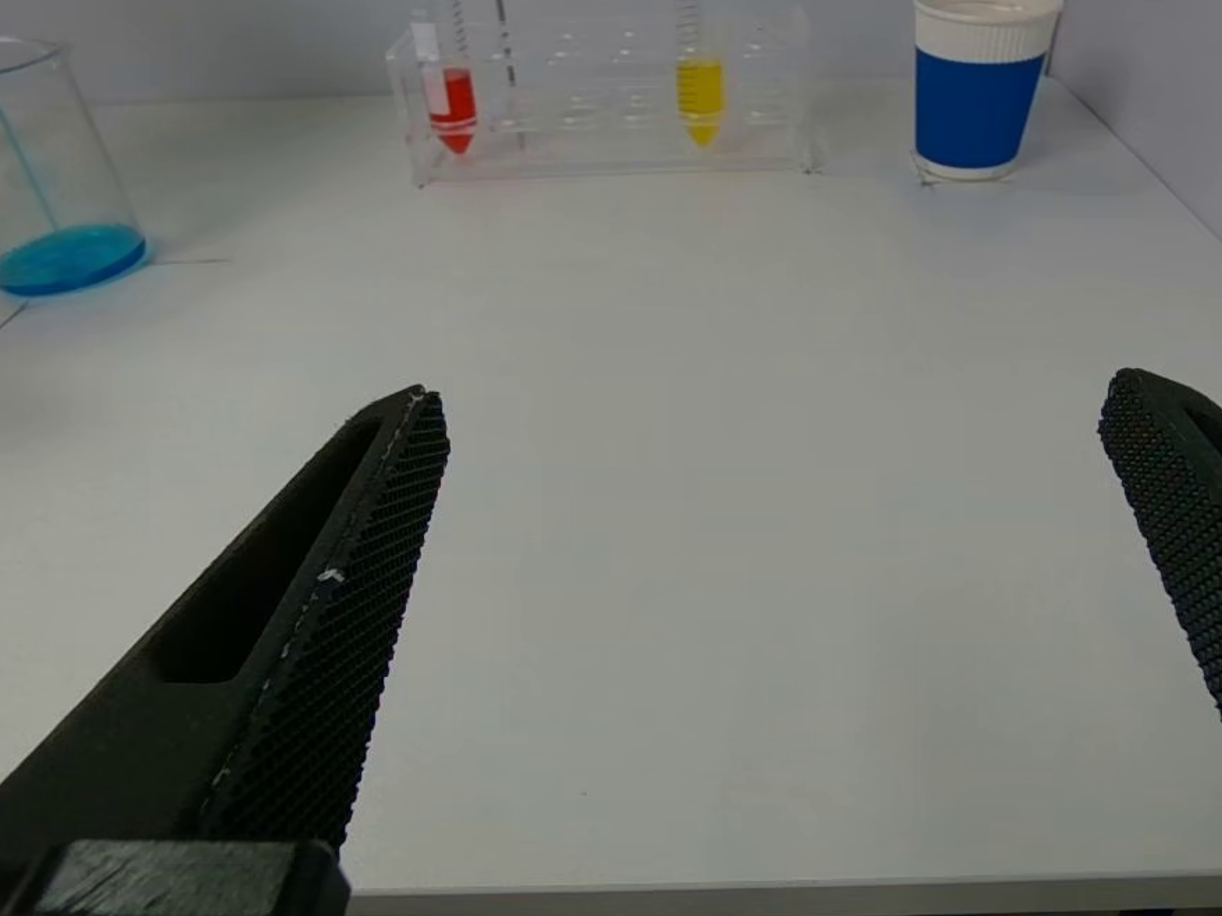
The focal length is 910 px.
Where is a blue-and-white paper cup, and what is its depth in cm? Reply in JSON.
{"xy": [984, 20], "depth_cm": 45.3}
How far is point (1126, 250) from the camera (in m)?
0.451
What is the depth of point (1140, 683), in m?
0.254
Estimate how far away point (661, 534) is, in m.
0.306
